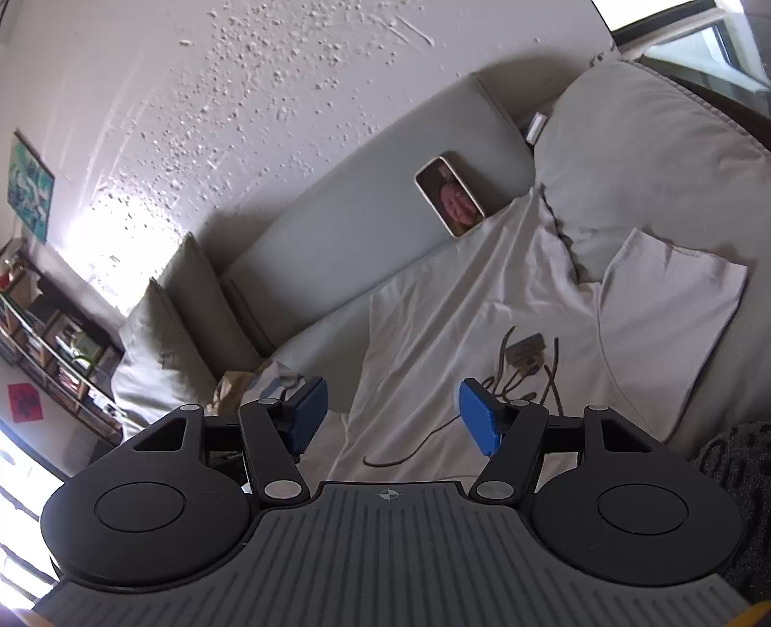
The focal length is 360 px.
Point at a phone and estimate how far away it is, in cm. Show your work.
Position in the image: (437, 179)
Endpoints: (426, 164), (472, 228)
Size in the image = sqrt((472 - 426)^2 + (228 - 164)^2) = 79 px
Real size: about 14.6 cm
Depth = focal length * real size / size in the image = 360 * 14.6 / 79 = 66.5 cm
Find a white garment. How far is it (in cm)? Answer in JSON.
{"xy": [638, 333], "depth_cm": 28.3}
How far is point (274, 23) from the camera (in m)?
0.584
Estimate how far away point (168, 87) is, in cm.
70.1
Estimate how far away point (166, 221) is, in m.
1.035
